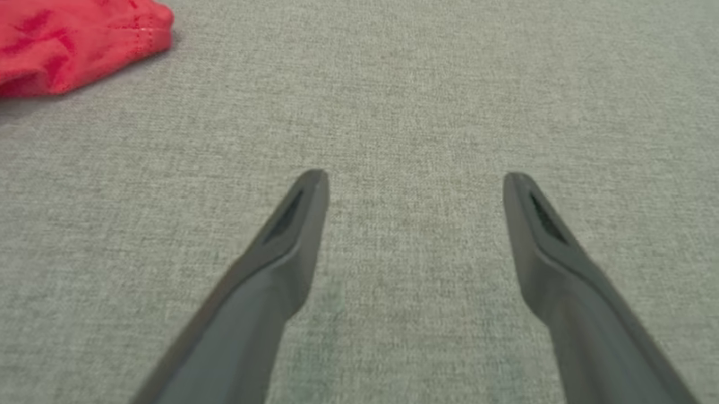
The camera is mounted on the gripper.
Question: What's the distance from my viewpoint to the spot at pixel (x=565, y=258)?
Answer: 7.5 centimetres

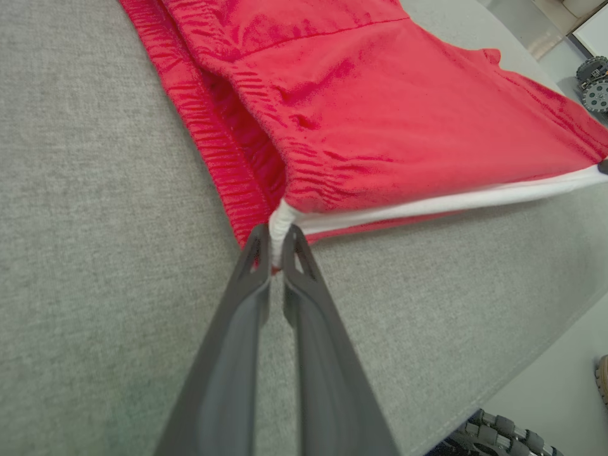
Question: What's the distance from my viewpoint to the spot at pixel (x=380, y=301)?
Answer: 14.7 centimetres

